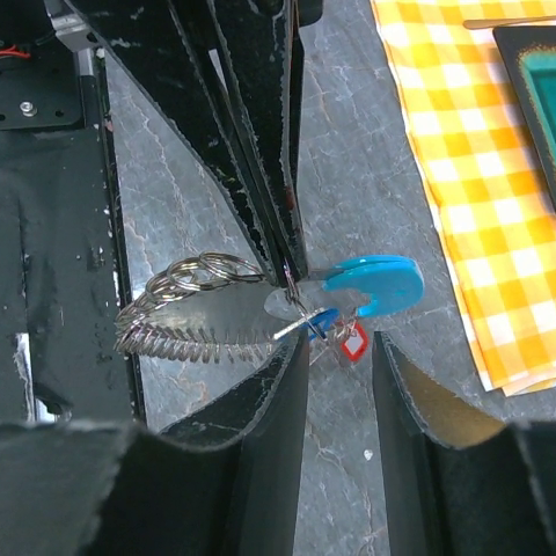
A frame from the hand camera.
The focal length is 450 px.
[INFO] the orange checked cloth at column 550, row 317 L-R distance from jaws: 18.2 centimeters right.
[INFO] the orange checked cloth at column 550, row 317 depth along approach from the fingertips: 14.9 centimeters.
